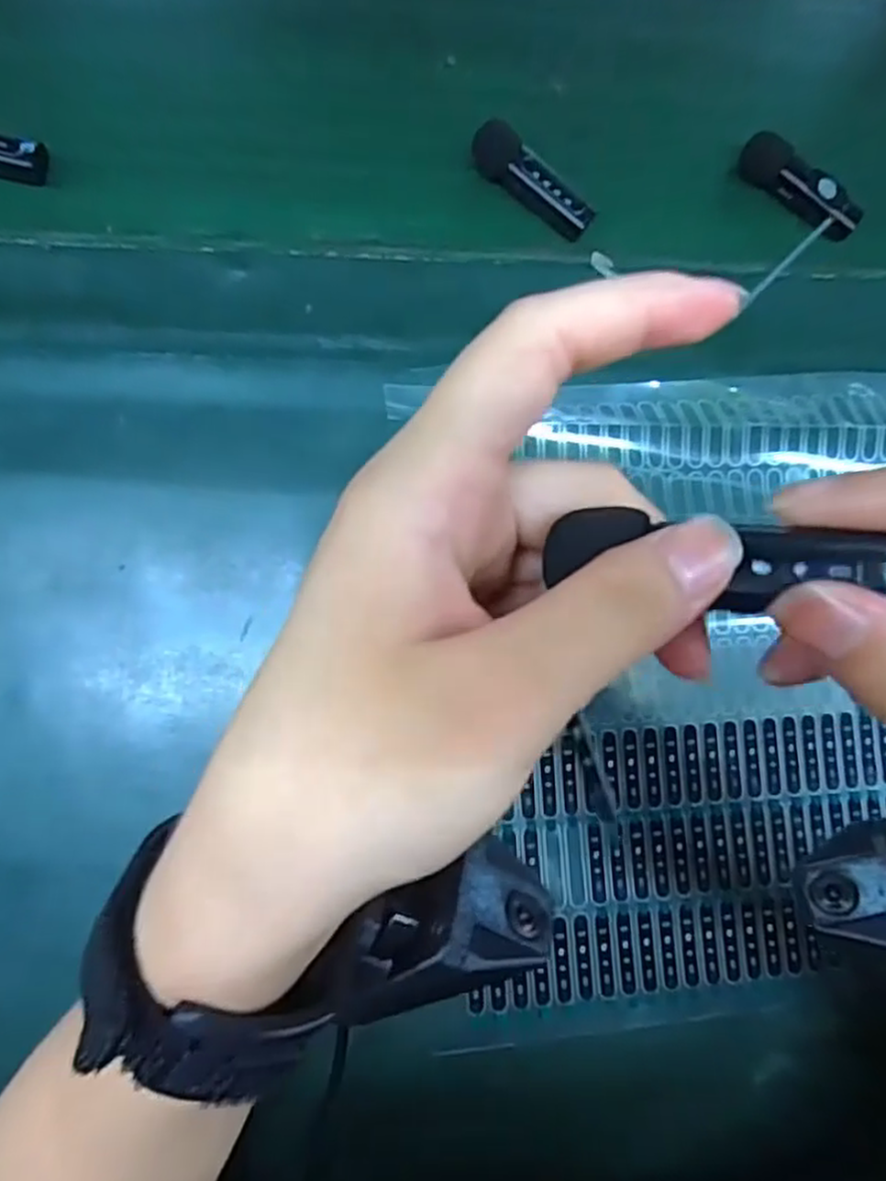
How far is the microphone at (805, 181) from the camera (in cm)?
34.1
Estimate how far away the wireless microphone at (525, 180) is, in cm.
32.9
